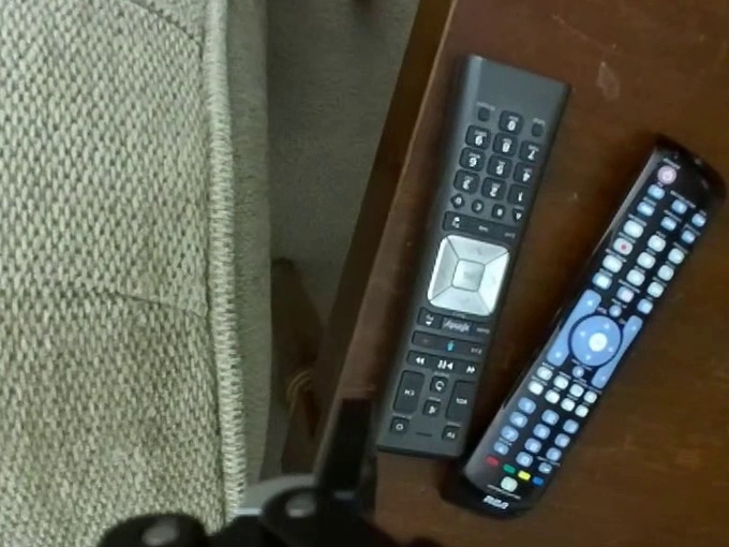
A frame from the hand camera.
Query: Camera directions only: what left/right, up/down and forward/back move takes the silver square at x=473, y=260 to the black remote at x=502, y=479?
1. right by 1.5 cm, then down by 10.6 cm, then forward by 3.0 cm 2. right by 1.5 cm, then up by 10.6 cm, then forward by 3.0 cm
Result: 1
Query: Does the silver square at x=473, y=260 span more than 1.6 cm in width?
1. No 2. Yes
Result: 2
